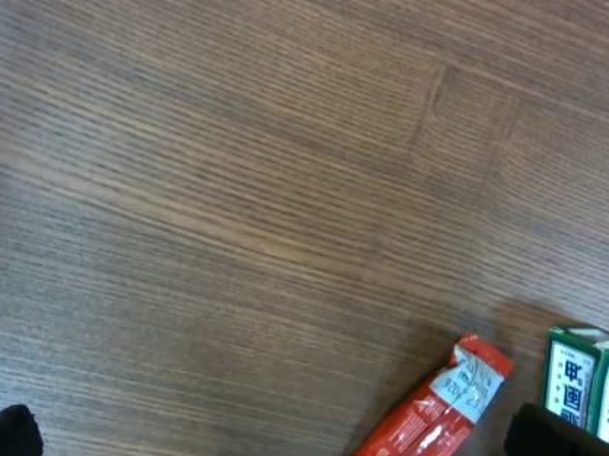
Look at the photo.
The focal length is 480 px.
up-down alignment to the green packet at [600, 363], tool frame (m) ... down by 0.045
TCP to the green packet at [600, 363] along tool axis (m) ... 0.078
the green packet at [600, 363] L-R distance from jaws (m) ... right by 0.128
